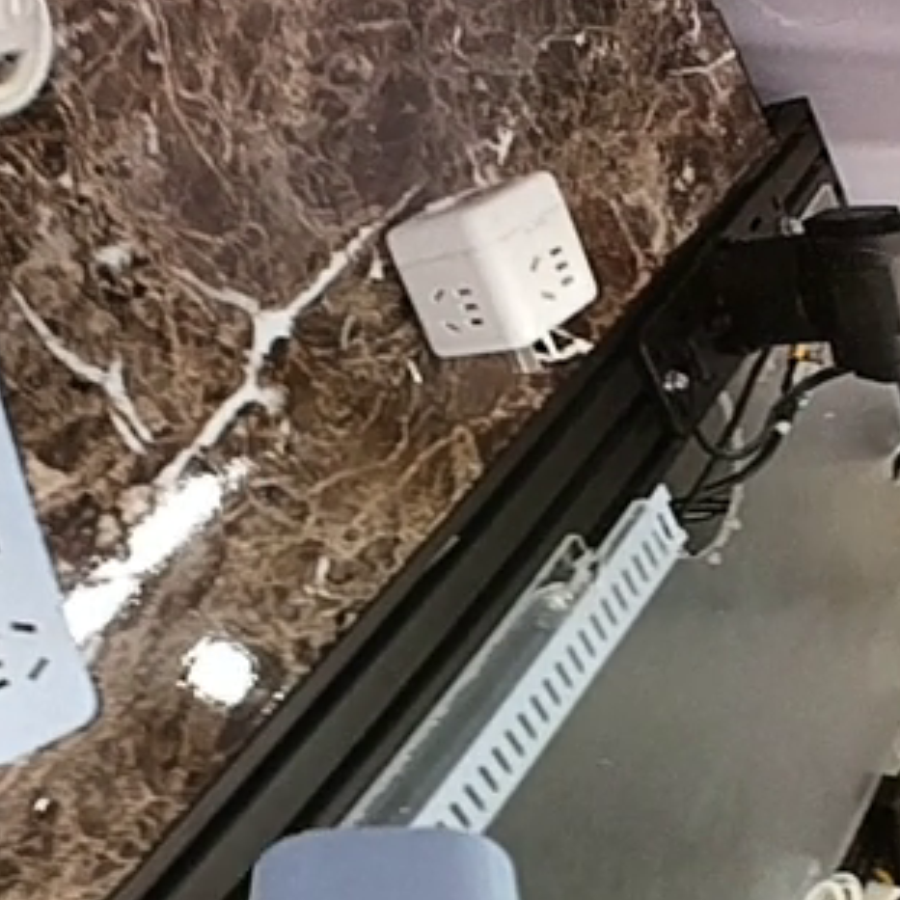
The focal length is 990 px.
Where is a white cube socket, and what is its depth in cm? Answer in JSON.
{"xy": [493, 261], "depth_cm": 35.7}
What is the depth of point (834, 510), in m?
0.659
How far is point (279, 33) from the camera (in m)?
0.355
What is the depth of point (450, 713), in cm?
42.4
